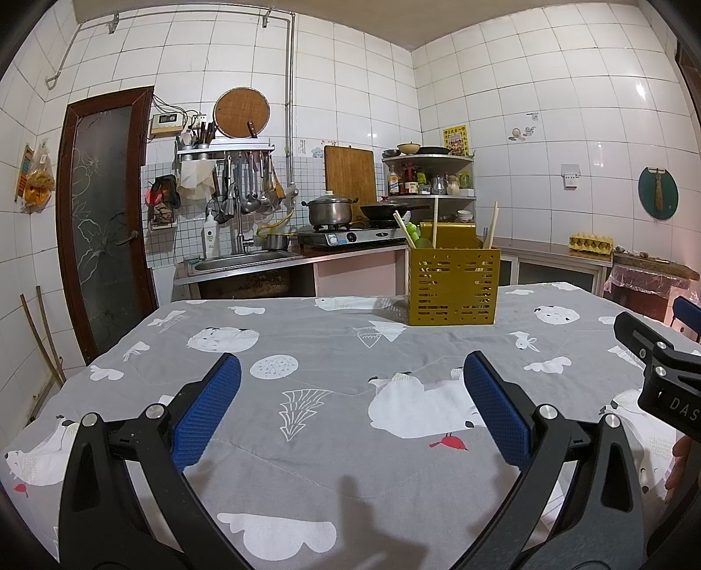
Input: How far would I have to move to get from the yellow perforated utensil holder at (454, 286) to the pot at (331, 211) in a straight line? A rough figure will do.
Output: About 112cm.
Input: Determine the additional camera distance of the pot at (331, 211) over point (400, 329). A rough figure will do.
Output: by 100cm
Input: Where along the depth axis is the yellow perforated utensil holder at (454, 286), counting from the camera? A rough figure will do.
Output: Looks like 41cm.
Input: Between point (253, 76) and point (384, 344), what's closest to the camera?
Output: Point (384, 344) sits closer.
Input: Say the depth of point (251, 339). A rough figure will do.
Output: Approximately 39cm.
